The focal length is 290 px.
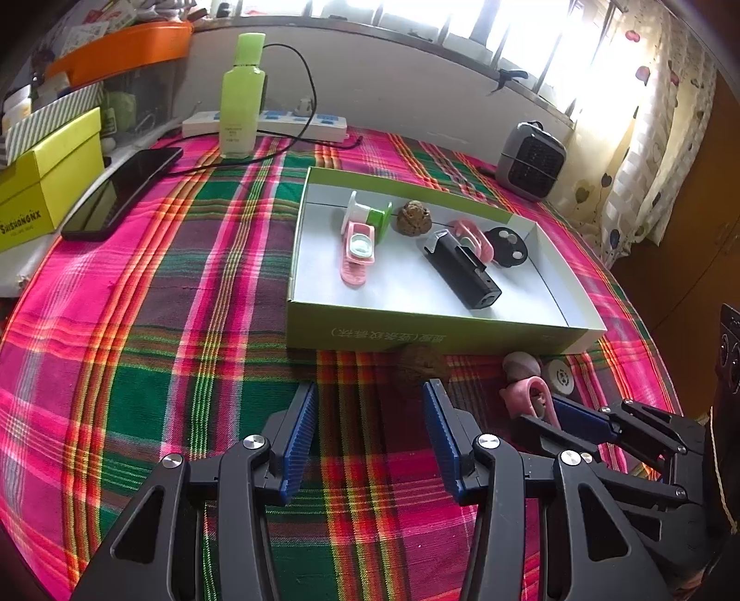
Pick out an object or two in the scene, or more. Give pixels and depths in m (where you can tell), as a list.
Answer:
- blown-out window [531, 41]
- cloth [153, 287]: 0.143 m

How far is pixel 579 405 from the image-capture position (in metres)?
0.127

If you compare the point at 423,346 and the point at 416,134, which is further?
the point at 416,134

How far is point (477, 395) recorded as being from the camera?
0.154m

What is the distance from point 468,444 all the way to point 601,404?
0.640 ft

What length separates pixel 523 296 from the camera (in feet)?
0.746

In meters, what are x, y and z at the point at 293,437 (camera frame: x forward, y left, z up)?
(0.082, 0.024, -0.039)

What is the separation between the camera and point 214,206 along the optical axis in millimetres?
203

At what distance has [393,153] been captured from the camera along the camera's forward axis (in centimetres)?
38.7

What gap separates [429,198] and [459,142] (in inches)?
18.60

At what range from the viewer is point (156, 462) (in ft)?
0.291

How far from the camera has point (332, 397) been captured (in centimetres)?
13.4

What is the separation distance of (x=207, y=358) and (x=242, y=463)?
0.260 feet

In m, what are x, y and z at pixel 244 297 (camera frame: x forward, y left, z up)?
(0.156, 0.073, 0.010)

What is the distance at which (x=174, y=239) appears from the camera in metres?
0.172

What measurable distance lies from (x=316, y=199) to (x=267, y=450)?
204mm

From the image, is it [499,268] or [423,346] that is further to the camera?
[499,268]

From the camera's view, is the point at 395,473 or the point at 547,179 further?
the point at 547,179
